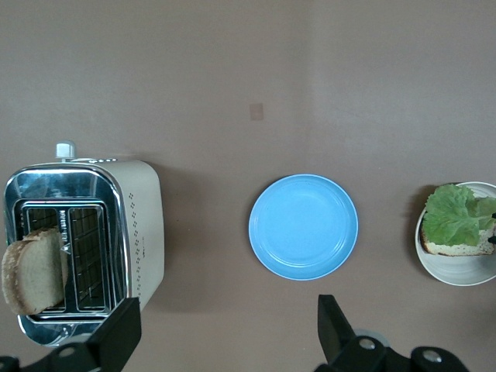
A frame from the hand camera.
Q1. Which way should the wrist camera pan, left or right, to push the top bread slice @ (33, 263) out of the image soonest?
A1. Right.

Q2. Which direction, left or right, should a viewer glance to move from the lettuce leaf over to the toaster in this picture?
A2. Left.

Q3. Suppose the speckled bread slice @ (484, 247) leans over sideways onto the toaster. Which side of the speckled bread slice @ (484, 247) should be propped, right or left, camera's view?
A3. Left.

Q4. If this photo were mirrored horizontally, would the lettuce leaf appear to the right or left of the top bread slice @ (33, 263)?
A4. Left.

